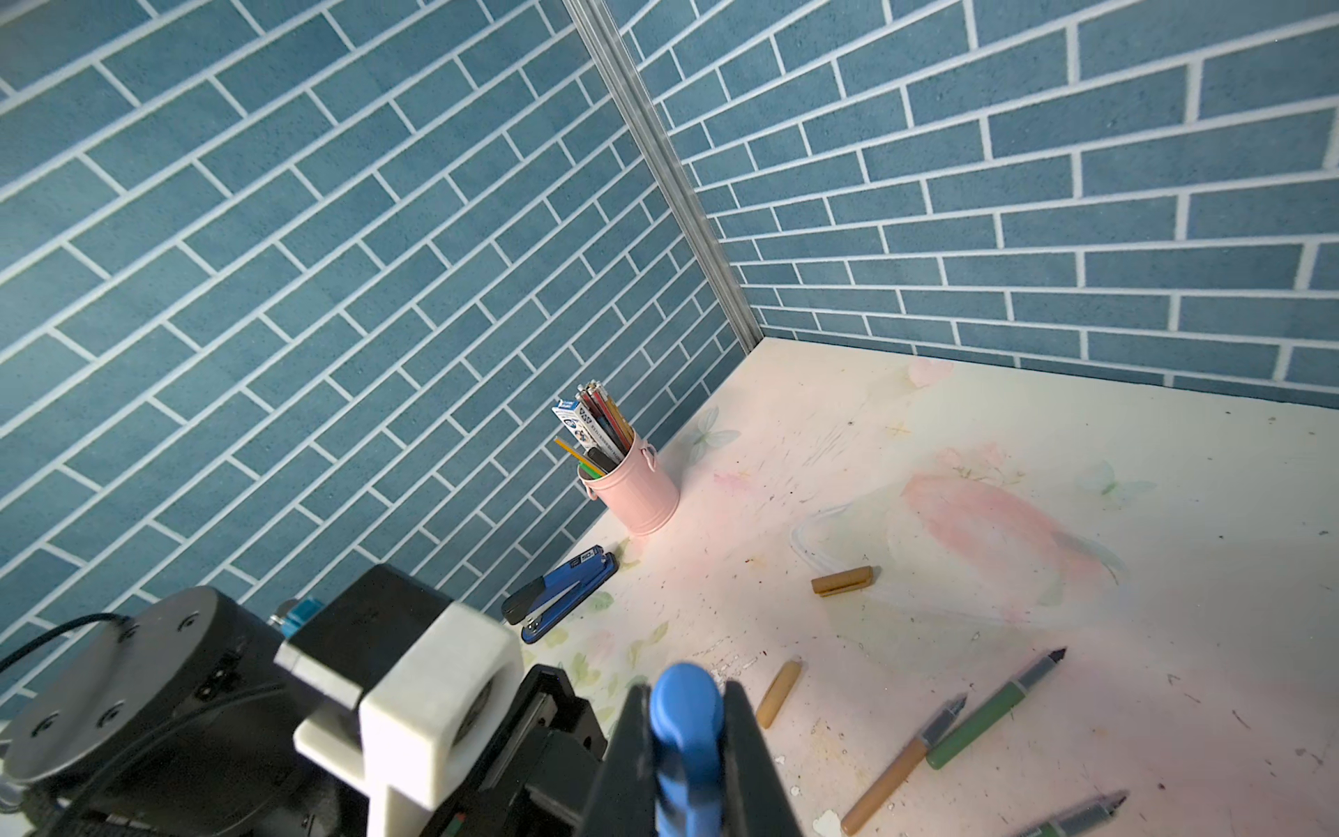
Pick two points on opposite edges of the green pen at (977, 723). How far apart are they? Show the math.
Physical size ≈ 12.4 cm
Edges: (930, 765), (1063, 649)
Size in the image = √((1063 - 930)² + (765 - 649)²) = 176 px
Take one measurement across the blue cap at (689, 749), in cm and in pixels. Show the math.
Physical size ≈ 1.0 cm
Edges: (656, 749), (718, 749)
Size in the image = 718 - 656 = 62 px
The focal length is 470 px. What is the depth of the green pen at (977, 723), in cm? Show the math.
Distance = focal length × physical size / size in the image = 470 × 12.4 / 176 = 33.1 cm
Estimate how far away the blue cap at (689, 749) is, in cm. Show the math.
Distance = focal length × physical size / size in the image = 470 × 1.0 / 62 = 7.6 cm
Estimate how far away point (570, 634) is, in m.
0.60
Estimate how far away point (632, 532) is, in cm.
66.5
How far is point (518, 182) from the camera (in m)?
0.62
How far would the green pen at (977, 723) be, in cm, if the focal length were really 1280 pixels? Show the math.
Distance = focal length × physical size / size in the image = 1280 × 12.4 / 176 = 90.2 cm
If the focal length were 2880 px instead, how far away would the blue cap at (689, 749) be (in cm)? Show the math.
Distance = focal length × physical size / size in the image = 2880 × 1.0 / 62 = 46.5 cm
